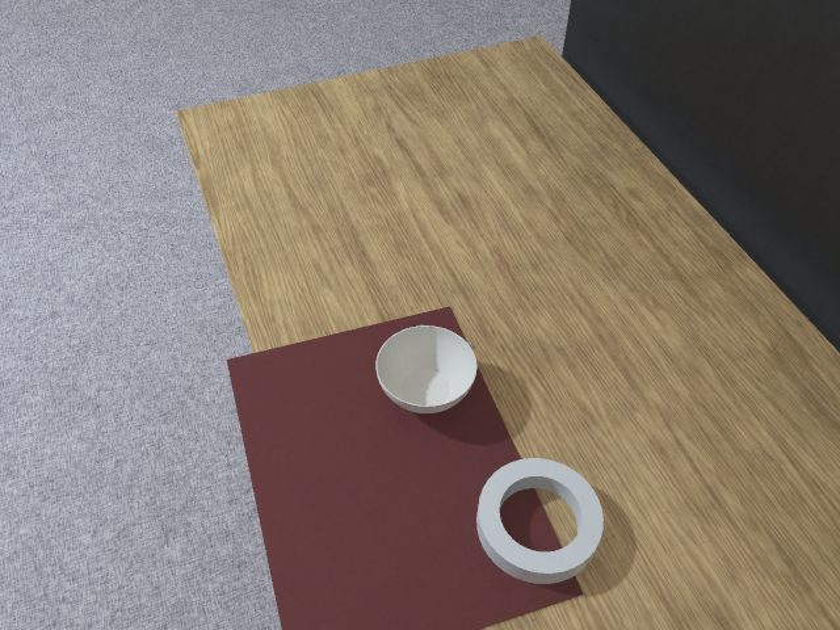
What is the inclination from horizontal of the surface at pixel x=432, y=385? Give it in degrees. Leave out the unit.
0
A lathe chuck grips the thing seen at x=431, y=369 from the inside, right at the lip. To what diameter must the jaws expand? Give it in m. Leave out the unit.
0.102
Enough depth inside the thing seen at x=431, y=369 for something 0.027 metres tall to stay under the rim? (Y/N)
Y
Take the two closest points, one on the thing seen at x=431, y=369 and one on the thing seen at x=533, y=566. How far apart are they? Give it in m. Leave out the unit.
0.079
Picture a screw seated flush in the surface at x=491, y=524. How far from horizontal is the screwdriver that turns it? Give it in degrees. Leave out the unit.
90
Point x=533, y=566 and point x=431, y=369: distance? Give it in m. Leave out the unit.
0.248
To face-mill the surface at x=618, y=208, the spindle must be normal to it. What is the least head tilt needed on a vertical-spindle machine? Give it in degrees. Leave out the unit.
0
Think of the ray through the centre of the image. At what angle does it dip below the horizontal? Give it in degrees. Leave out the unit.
49
